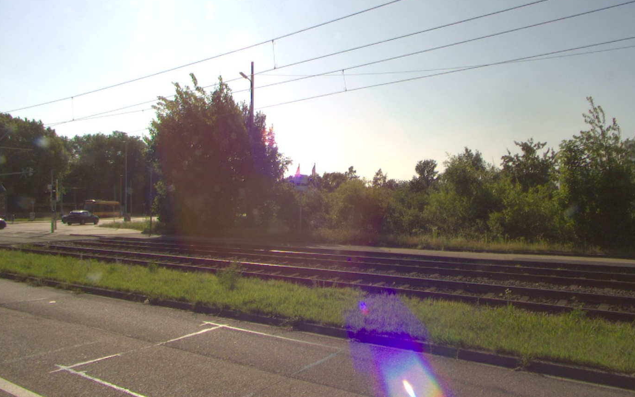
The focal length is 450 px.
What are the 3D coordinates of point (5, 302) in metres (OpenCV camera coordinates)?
(-5.38, 1.72, 7.84)

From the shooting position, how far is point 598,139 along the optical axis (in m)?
18.0

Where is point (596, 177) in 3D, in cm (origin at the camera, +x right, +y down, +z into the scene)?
(1151, -83, 1865)

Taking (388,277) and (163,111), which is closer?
(388,277)

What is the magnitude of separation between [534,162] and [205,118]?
25653mm

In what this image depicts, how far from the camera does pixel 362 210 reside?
83.0 ft

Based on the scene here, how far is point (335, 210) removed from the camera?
2653 cm

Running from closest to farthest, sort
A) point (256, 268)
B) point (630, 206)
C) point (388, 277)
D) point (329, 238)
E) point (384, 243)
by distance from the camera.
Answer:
point (388, 277) < point (256, 268) < point (630, 206) < point (384, 243) < point (329, 238)

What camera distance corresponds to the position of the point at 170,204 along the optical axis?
35.6 m

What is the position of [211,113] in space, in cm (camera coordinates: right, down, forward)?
(-737, -564, 3169)

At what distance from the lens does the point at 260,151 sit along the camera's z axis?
2998cm

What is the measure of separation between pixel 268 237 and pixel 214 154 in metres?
7.30

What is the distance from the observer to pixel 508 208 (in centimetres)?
2260

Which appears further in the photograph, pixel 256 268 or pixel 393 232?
pixel 393 232

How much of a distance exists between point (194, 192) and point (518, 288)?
28.8 metres

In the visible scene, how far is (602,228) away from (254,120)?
21479 mm

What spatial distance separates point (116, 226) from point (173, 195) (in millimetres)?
8330

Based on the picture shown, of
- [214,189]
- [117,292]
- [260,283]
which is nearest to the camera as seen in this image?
[117,292]

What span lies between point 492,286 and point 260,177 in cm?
2213

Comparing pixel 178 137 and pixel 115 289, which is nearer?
pixel 115 289

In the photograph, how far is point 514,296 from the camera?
911 centimetres

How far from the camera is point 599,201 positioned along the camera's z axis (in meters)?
18.0

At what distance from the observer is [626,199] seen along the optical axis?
1759 cm
